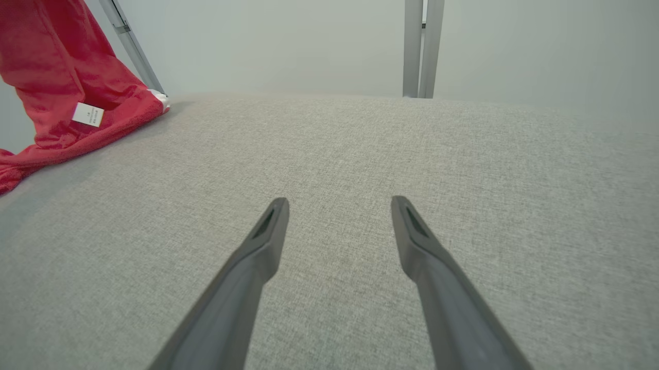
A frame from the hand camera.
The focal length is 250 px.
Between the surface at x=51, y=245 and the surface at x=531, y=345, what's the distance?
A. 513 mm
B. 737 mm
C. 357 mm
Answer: C. 357 mm
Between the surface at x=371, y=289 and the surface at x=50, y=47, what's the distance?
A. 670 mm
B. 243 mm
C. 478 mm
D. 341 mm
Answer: C. 478 mm
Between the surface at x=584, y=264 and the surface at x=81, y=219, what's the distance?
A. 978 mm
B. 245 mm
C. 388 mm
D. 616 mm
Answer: C. 388 mm
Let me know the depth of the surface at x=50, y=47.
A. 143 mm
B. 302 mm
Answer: B. 302 mm
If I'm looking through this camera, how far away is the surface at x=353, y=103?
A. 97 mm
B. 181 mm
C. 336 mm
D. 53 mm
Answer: C. 336 mm
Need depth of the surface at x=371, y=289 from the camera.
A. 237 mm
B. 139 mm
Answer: B. 139 mm
